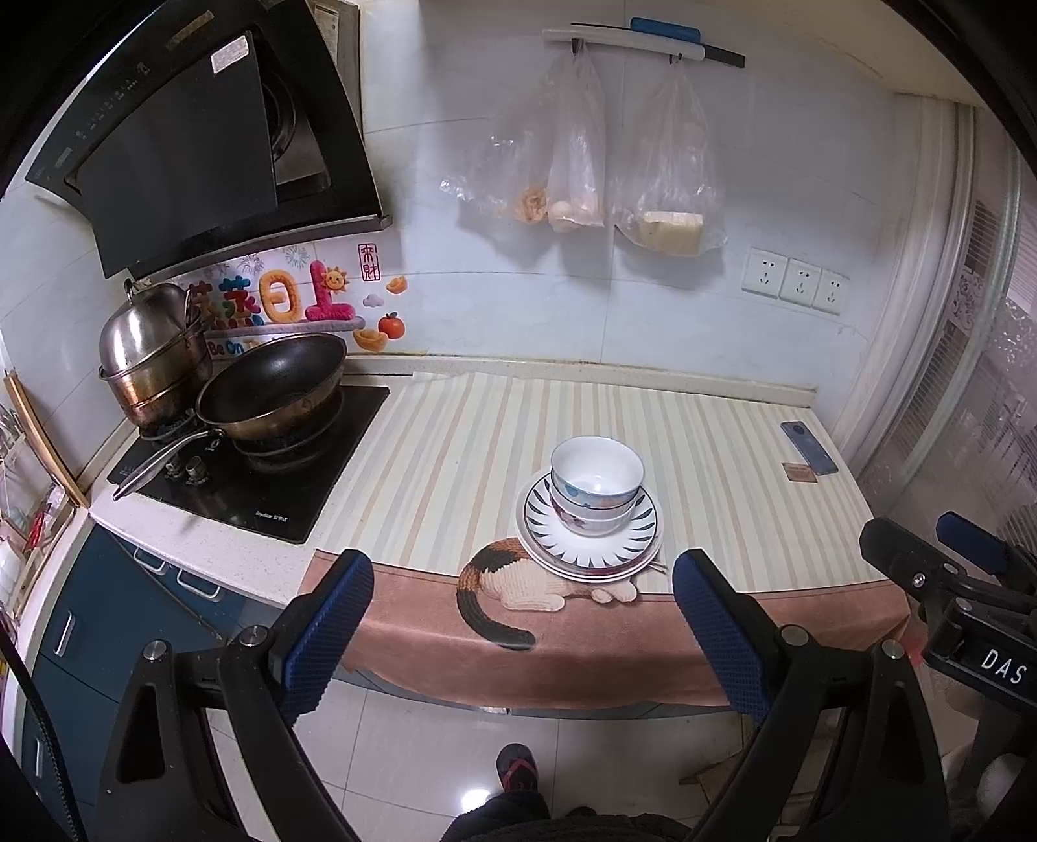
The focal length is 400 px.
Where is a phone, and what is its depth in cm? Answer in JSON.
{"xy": [808, 445], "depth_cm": 67.2}
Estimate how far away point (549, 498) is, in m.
0.498
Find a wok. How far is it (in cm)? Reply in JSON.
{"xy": [279, 381], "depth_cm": 69.7}
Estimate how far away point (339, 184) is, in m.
0.496
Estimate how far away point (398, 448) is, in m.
0.673
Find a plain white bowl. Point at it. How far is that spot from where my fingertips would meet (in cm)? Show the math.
Where the fingertips would meet: at (520, 544), depth ≈ 13.1 cm
Plain white bowl: at (595, 471), depth ≈ 52.1 cm
Ahead = object depth − fingertip depth = 52.1 − 13.1 = 39.0 cm
Right of the fingertips ≈ 10.0 cm
Down from the fingertips ≈ 0.7 cm
Straight-line distance = √(ahead² + right² + down²) = √(39.0² + 10.0² + 0.7²) = 40.3 cm
